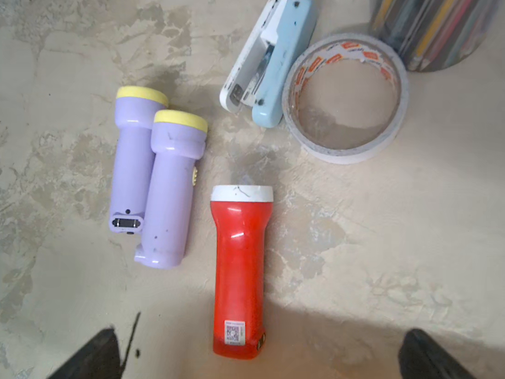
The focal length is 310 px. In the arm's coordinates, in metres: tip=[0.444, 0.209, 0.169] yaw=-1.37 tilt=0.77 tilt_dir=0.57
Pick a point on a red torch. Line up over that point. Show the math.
Red torch: pixel (239, 270)
Where the gripper would land: (328, 298)
Gap right in the picture ≈ -0.060 m
Gap up in the picture ≈ 0.018 m
Picture right, in the arm's axes = (cos(yaw), sin(yaw)) = (cos(-1.37), sin(-1.37)) = (0.199, -0.980)
Picture up, in the arm's axes = (-sin(yaw), cos(yaw)) = (0.980, 0.199)
Move = gap right × picture right + gap up × picture up = -0.060 × (0.199, -0.980) + 0.018 × (0.980, 0.199) = (0.006, 0.062) m
Goal = tip + move = (0.444, 0.209) + (0.006, 0.062) = (0.450, 0.271) m
Length of the move = √(0.006² + 0.062²) = 0.062 m
Lined up to begin with (within 0.02 m)? 0.062 ≥ 0.02, so no
